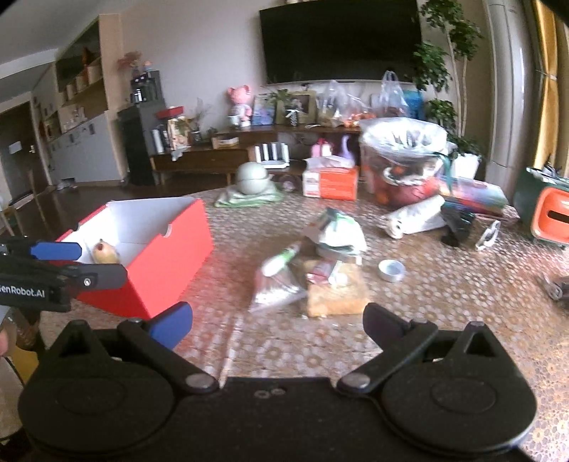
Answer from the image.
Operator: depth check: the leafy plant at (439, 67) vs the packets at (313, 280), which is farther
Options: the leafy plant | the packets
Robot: the leafy plant
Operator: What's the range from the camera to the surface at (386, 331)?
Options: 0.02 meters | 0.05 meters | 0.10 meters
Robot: 0.10 meters
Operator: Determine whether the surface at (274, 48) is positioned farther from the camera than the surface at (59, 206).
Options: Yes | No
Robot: No
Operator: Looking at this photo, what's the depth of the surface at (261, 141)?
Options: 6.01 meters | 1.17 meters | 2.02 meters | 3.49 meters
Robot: 2.02 meters
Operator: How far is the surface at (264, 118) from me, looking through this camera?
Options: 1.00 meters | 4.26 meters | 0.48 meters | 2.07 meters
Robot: 2.07 meters
